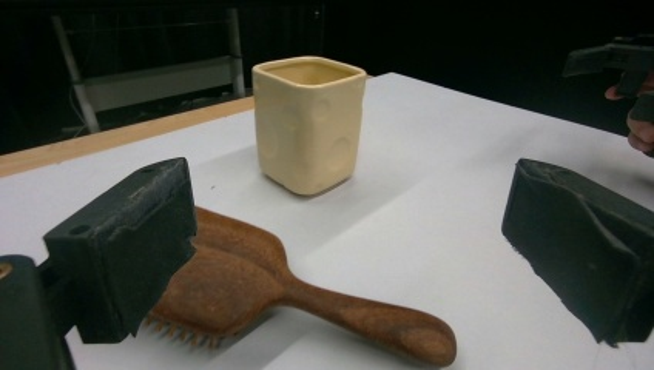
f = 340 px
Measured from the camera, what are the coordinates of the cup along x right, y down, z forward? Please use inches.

[-0.6, -2.9, 10.2]

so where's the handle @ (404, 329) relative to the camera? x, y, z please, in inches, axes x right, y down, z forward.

[1.7, 3.2, 7.3]

